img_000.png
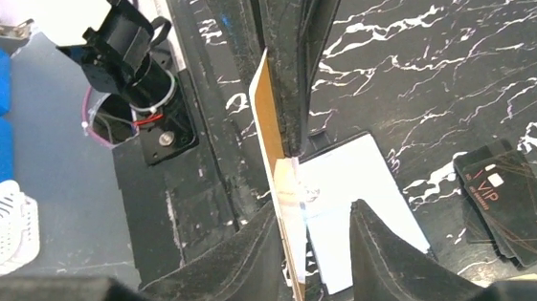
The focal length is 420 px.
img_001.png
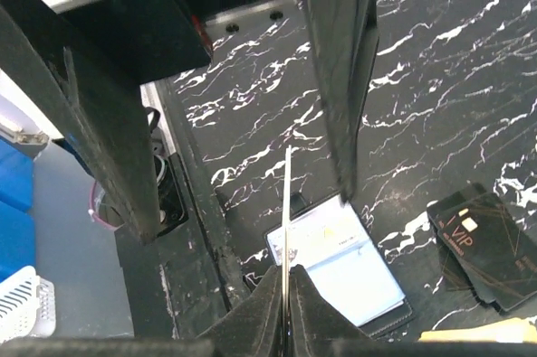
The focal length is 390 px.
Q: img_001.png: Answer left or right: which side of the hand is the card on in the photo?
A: right
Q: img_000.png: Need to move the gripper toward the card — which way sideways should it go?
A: right
